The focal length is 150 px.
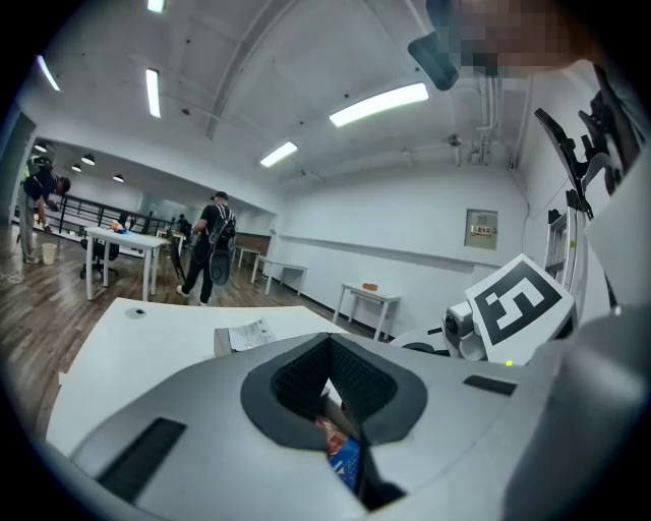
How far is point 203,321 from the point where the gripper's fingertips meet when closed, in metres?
0.483

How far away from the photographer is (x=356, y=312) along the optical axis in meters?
2.714

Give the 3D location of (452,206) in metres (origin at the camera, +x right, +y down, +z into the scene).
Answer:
(1.836, -0.772, 1.860)

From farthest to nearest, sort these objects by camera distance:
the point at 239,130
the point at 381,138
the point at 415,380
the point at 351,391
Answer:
1. the point at 239,130
2. the point at 381,138
3. the point at 351,391
4. the point at 415,380

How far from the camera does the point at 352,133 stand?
2.267 m

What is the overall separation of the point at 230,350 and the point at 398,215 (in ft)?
8.948

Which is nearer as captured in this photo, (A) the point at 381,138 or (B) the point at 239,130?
(A) the point at 381,138

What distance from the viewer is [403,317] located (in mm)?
2191

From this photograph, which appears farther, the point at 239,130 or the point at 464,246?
the point at 239,130

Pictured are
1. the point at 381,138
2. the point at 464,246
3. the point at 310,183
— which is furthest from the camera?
the point at 310,183

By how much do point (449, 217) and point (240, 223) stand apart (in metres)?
6.445

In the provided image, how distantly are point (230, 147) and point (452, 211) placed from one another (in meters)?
5.071

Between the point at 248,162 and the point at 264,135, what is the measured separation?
1.184m

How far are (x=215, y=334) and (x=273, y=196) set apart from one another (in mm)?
4805

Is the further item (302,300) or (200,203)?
(200,203)

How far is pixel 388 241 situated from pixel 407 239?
0.325 meters

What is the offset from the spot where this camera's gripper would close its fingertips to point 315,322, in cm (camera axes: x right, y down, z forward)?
(-6.1, 22.4, 52.7)

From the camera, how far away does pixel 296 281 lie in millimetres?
3892

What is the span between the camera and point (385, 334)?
7.476ft

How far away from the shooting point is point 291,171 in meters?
3.911

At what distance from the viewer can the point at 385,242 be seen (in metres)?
2.526

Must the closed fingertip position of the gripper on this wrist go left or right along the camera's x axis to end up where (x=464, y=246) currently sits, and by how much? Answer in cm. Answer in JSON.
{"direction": "right", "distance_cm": 186.5}

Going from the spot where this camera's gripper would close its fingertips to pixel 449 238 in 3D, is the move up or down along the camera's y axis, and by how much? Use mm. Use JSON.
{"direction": "up", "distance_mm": 332}

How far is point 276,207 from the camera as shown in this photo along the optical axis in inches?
178.02

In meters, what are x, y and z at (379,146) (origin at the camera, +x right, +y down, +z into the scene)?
(0.919, -1.992, 2.309)

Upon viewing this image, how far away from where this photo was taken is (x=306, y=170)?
10.893ft

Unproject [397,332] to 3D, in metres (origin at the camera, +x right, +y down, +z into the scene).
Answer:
(1.101, 1.185, 2.202)
